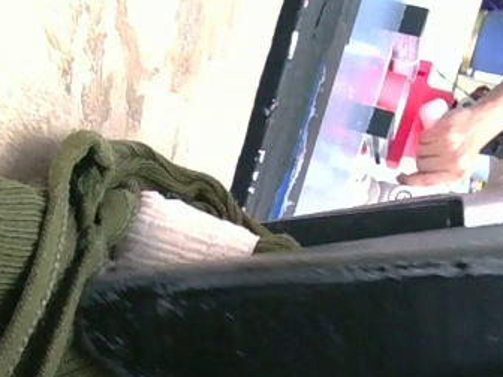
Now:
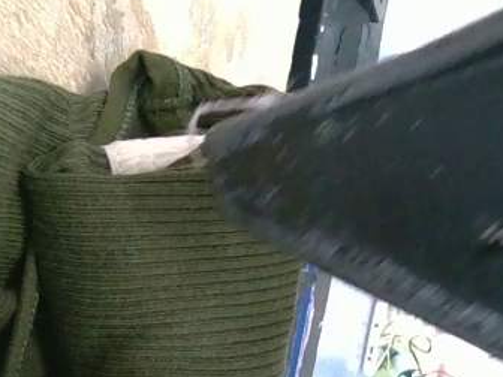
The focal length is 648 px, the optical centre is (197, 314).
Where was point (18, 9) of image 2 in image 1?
out of view
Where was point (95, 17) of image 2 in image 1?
[74, 46]
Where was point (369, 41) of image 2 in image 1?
[349, 9]
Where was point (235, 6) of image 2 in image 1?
out of view
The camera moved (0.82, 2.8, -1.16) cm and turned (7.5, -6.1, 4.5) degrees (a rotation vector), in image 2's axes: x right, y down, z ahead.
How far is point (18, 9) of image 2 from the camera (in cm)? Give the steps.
Match in image 1: out of view, so can't triangulate
Depth ≈ 10.1 cm
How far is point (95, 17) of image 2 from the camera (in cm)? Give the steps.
Match in image 1: (74, 46)
Lens distortion: small
Corrected for the turn = (74, 46) rotated by (-7.5, 6.1, -4.5) degrees = (132, 151)
Parallax in y = 151 − 17 = 134 px
Pixels from centre = 151 − 314 = -163 px
Depth = (focal length × move down − pixels from centre × move ahead) ÷ parallax = (648 × 2.8 − (-163) × (-1.16)) ÷ 134 = (1814.4 − 189.08) ÷ 134 = 1625.32 ÷ 134 = 12.1 cm
